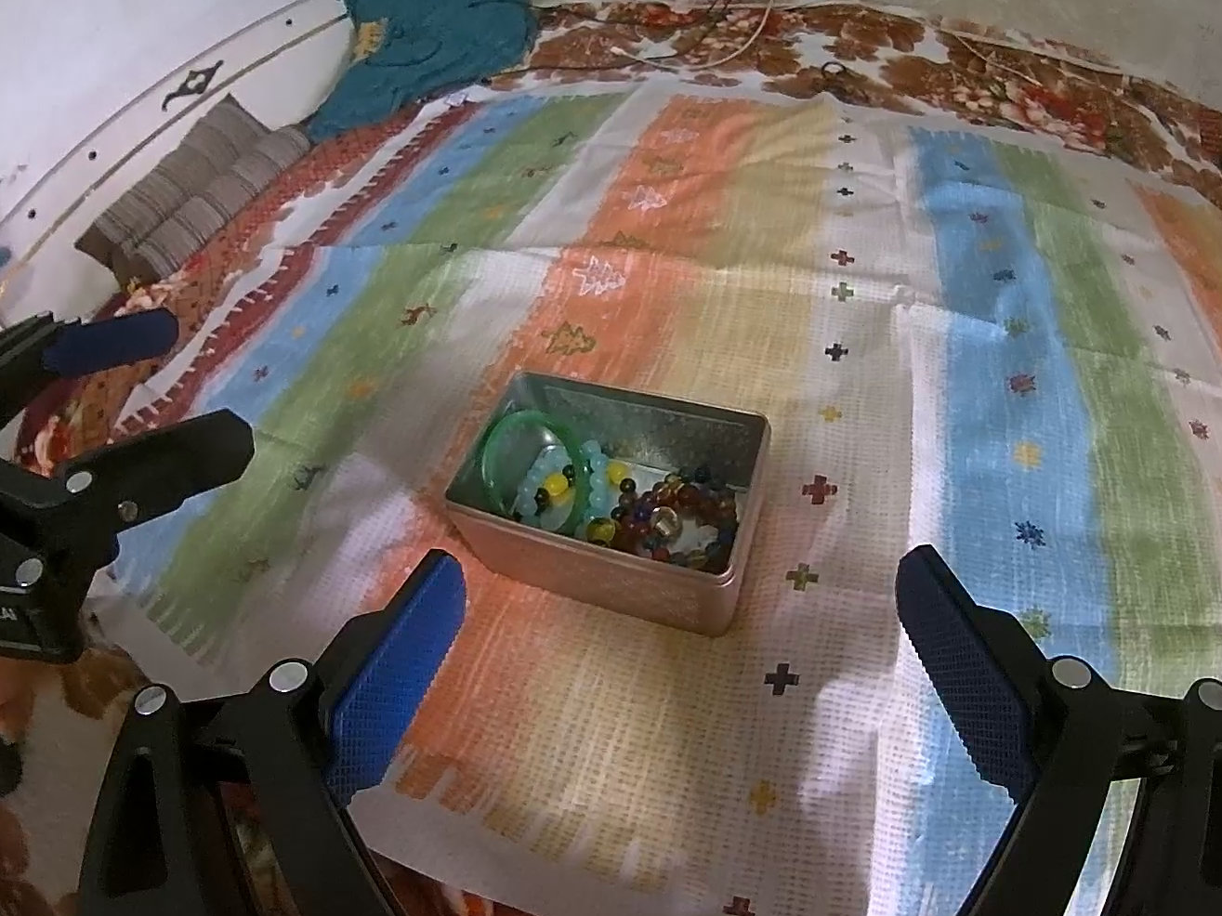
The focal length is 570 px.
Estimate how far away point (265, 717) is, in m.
0.06
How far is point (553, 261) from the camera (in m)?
0.45
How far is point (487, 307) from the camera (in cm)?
43.0
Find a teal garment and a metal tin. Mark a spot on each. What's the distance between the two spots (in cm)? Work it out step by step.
Teal garment: at (456, 1), depth ≈ 82.4 cm
Metal tin: at (647, 429), depth ≈ 30.7 cm
Gap across the image ≈ 89.2 cm
Depth gap = 82.4 - 30.7 = 51.7 cm
Straight-line distance = sqrt(gap across the image^2 + depth gap^2) = sqrt(89.2^2 + 51.7^2) = 103.1 cm
